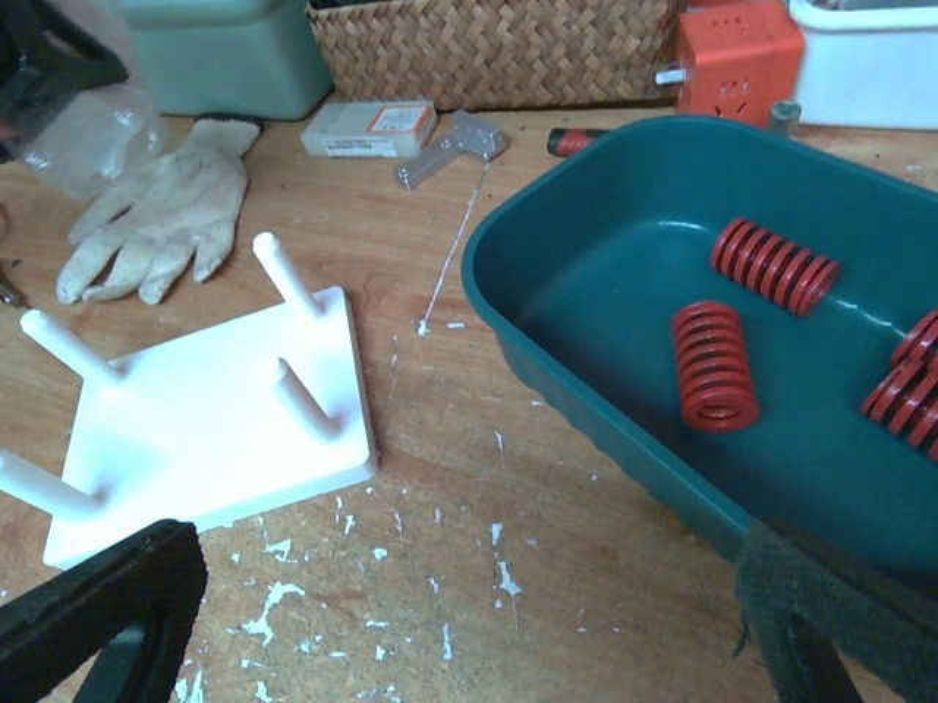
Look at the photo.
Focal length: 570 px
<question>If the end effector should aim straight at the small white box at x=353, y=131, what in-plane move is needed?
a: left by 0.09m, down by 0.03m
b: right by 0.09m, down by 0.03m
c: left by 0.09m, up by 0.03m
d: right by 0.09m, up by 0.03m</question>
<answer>c</answer>
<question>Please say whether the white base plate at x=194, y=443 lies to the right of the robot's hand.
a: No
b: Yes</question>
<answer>a</answer>
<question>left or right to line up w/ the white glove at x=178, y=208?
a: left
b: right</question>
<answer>a</answer>
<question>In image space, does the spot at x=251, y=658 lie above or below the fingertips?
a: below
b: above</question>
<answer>a</answer>
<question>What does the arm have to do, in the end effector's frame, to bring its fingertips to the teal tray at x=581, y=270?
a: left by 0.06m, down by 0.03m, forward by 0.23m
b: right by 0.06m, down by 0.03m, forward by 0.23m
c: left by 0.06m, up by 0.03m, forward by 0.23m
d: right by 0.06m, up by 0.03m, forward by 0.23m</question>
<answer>b</answer>
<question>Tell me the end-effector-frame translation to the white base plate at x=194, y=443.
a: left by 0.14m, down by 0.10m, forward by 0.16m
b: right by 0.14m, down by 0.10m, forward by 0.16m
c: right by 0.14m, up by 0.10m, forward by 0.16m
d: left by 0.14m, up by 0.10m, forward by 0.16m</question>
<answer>a</answer>
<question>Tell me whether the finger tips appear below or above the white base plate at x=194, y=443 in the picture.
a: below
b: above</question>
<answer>a</answer>
